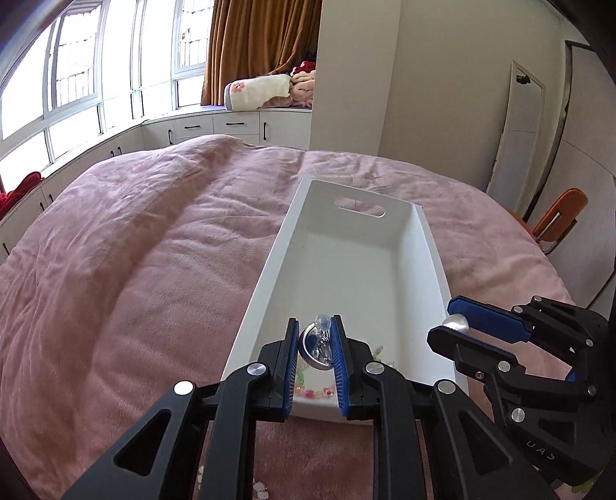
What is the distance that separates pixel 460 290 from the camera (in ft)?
1.048

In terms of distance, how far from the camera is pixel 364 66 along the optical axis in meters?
0.824

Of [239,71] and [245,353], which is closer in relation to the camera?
[245,353]

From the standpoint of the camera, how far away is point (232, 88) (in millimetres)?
1176

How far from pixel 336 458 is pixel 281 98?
1.662 meters

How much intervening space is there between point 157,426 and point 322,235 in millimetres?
359

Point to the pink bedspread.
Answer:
[135, 250]

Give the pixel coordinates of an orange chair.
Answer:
[558,219]

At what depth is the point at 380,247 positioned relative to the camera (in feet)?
1.257

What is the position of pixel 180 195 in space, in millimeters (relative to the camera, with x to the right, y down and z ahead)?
(-262, -141, 410)

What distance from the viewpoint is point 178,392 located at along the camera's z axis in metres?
0.062

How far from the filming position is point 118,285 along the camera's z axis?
9.91 inches

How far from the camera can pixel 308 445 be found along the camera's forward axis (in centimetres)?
17.8

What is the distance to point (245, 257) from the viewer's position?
0.332m

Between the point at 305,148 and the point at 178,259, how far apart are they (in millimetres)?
1396

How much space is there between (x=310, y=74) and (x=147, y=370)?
169.2 cm

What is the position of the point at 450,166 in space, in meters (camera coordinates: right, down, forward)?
(0.859, -0.606, 1.176)

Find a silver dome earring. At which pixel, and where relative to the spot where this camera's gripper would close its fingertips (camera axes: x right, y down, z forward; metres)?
[313, 346], offset (0.002, 0.007, -0.015)

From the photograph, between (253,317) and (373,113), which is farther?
(373,113)

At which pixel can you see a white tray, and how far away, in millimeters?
(270, 265), 200 millimeters

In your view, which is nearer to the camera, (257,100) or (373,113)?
(373,113)
